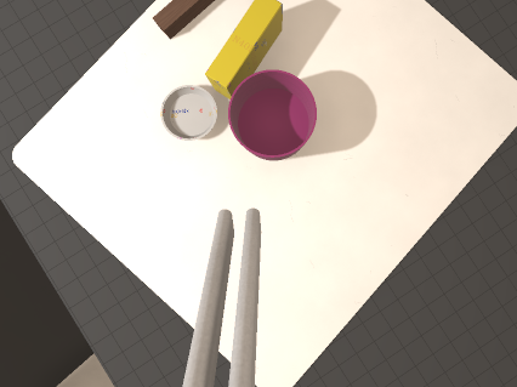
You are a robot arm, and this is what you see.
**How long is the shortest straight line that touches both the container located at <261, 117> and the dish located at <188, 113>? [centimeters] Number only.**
1.8

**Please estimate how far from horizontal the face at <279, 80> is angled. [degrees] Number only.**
88

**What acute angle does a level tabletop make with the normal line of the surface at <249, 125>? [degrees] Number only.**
90

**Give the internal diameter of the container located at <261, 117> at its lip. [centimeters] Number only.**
7.2

